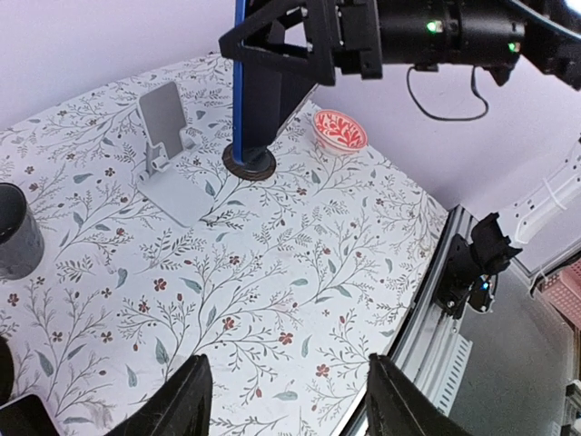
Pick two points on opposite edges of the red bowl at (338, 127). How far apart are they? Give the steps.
Real size ≈ 11.8 cm
Edges: (314, 116), (366, 145)
Size in pixels = √((366 - 314)² + (145 - 116)²) = 60 px
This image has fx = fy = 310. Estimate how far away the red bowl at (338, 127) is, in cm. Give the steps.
Depth = focal length × real size / size in pixels = 310 × 11.8 / 60 = 61.0 cm
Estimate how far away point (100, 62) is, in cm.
49.5
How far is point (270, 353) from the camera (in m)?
0.346
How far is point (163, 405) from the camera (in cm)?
6.1
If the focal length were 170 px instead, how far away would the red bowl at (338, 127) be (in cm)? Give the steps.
Depth = focal length × real size / size in pixels = 170 × 11.8 / 60 = 33.4 cm
